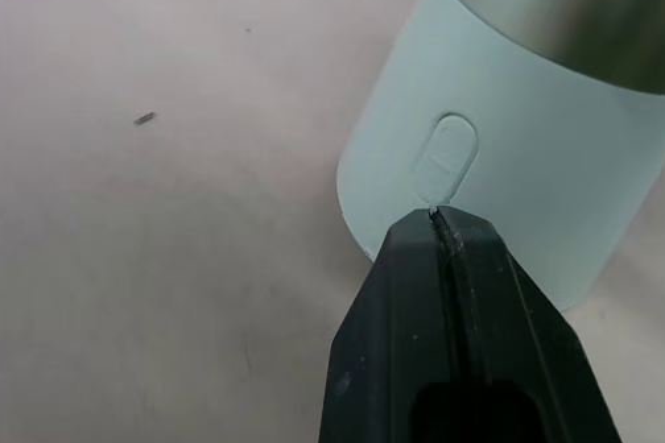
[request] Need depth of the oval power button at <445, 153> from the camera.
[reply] about 10.4 centimeters
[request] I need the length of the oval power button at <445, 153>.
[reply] about 1.9 centimeters
